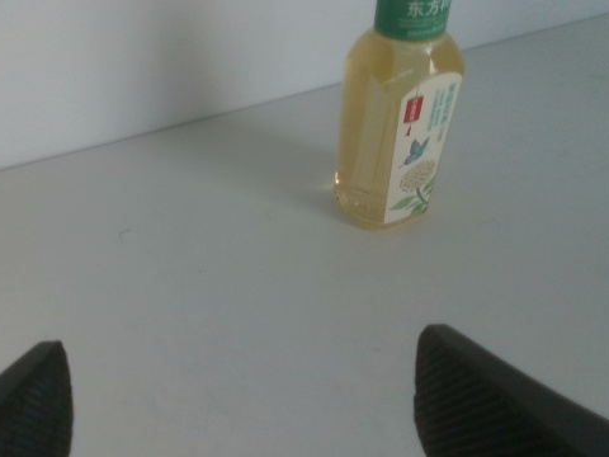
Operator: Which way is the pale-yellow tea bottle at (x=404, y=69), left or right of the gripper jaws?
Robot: Right
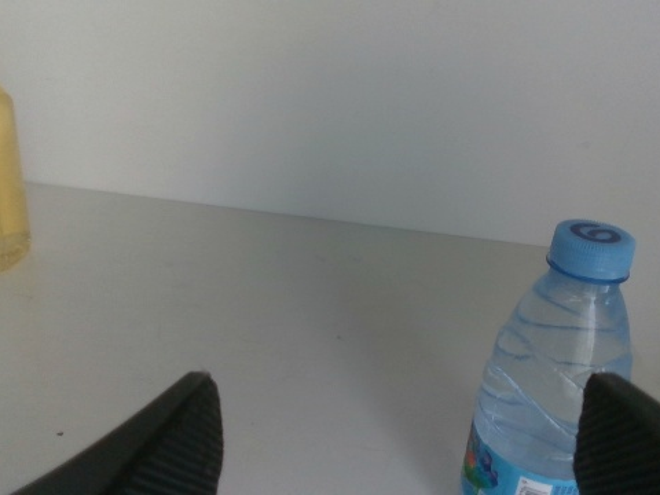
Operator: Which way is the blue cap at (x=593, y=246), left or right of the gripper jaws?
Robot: Right
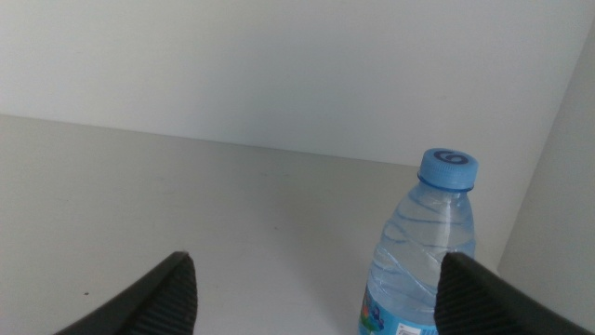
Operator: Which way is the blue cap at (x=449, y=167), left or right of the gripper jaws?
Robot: Right
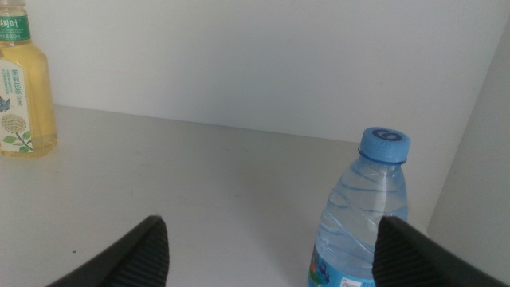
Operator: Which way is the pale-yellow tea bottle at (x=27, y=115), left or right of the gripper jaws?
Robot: Left
